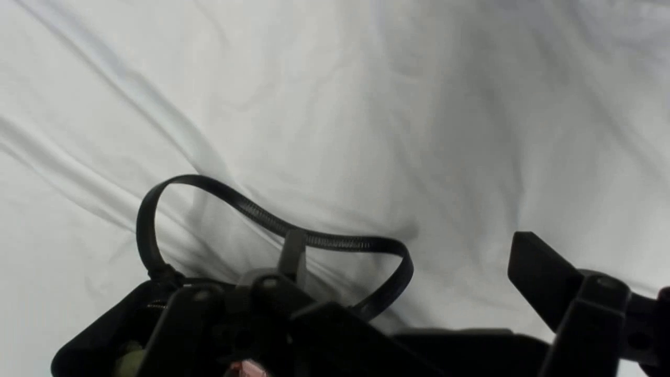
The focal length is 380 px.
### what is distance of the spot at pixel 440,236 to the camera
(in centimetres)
35.8 centimetres.

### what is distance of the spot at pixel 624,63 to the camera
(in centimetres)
31.5 centimetres.

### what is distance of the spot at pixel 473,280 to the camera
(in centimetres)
36.0 centimetres.

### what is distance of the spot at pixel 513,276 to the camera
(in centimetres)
15.9 centimetres.

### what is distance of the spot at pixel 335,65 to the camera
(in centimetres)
35.0 centimetres.

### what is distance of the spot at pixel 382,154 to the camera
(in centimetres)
35.5 centimetres.

